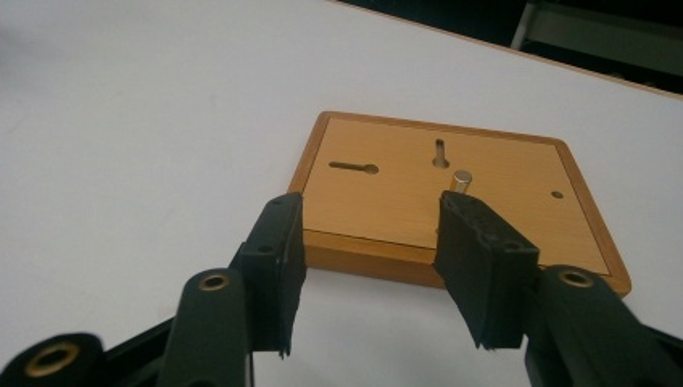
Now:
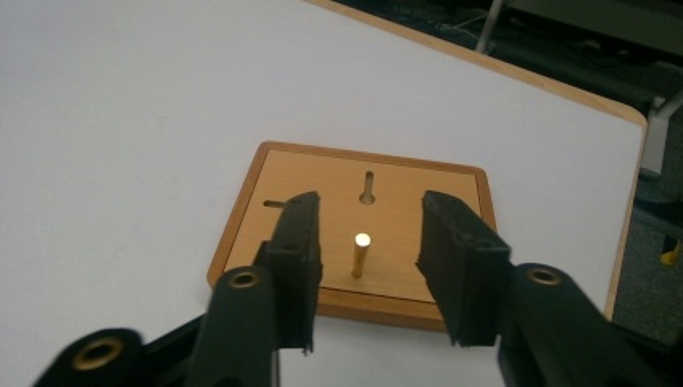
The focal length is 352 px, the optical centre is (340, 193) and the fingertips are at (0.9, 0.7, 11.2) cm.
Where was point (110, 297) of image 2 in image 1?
[159, 254]
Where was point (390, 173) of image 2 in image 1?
[462, 141]
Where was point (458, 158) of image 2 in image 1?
[534, 129]
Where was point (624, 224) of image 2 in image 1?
out of view
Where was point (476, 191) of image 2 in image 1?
[559, 159]
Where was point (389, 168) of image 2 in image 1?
[460, 137]
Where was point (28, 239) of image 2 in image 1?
[77, 199]
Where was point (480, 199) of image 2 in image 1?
[566, 166]
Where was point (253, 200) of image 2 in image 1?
[317, 162]
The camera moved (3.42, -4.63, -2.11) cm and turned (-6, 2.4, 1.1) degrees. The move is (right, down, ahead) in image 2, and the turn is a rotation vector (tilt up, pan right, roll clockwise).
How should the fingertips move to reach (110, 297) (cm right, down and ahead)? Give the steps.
Same point in image 1: (159, 254)
Lens distortion: small
With the camera's turn undone = (159, 254) rotated by (6, -2.4, -1.1) degrees = (143, 221)
Disparity in y = 221 − 297 = -76 px
Pixels from centre = 221 − 193 = 28 px
Depth = (focal length × move down − pixels from centre × move ahead) / disparity = (352 × (-4.63) − 28 × (-2.11)) / (-76) = (-1629.76 − (-59.08)) / (-76) = -1570.68 / (-76) = 20.7 cm
Right of the camera ≈ -13.7 cm
Down from the camera ≈ 6.2 cm
Offset = (right, down, depth) − fingertips = (-13.7, 6.2, 20.7) − (0.9, 0.7, 11.2) = (-14.6, 5.5, 9.5) cm
Between the fingers? no
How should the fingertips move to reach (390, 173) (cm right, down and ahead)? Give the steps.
Same point in image 1: (462, 141)
Lens distortion: small
With the camera's turn undone = (462, 141) rotated by (6, -2.4, -1.1) degrees = (447, 101)
Disparity in y = 101 − 173 = -72 px
Pixels from centre = 101 − 193 = -92 px
Depth = (focal length × move down − pixels from centre × move ahead) / disparity = (352 × (-4.63) − (-92) × (-2.11)) / (-72) = (-1629.76 − 194.12) / (-72) = -1823.88 / (-72) = 25.3 cm
Right of the camera = (x − centre x) × depth / focal length = (390 − 340) × 25.3 / 352 = 3.6 cm
Down from the camera = (y − centre y) × depth / focal length = (173 − 193) × 25.3 / 352 = -1.4 cm
Offset = (right, down, depth) − fingertips = (3.6, -1.4, 25.3) − (0.9, 0.7, 11.2) = (2.7, -2.1, 14.1) cm
Between the fingers? no
